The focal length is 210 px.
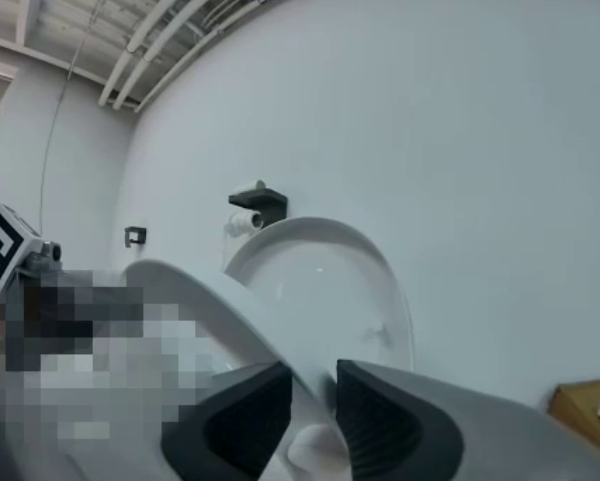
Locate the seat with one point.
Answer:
(198, 304)

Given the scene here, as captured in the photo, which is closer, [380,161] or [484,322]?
[484,322]

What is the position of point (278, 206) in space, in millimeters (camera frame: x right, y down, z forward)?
(-62, -101, 623)

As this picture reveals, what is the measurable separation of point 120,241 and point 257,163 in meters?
1.691

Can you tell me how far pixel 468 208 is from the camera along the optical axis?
1.239 feet

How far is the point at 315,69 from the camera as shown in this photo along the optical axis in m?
0.675

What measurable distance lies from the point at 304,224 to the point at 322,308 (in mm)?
141

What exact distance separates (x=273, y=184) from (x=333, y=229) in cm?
40.9

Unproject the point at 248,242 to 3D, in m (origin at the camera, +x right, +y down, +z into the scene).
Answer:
(-0.096, 0.003, 0.389)

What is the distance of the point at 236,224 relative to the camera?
0.594 meters

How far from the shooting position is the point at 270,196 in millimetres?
579

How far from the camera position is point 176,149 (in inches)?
45.77

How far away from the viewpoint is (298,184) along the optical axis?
0.625 m

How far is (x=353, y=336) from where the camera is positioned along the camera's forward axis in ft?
0.923

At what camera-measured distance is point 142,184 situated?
1.417 metres

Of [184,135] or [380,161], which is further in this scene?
[184,135]

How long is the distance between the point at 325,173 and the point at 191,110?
3.723ft
